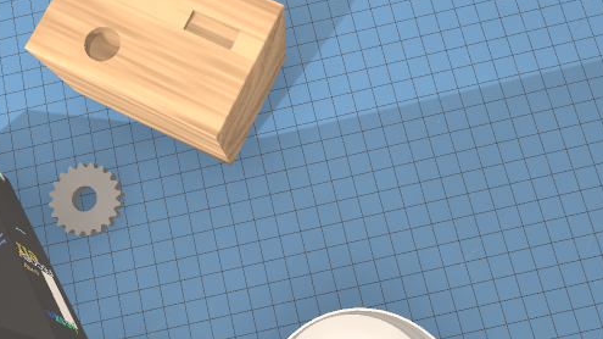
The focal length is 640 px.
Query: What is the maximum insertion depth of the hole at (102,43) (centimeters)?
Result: ~0.7 cm
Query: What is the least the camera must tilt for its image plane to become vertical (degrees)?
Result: ~81°
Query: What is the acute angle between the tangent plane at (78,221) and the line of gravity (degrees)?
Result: ~90°
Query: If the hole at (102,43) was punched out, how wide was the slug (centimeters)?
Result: ~1.6 cm
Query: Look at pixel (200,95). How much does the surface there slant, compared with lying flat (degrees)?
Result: ~0°
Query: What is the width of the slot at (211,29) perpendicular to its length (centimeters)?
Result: ~1.0 cm
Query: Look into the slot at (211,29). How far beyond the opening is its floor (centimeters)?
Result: ~0.3 cm
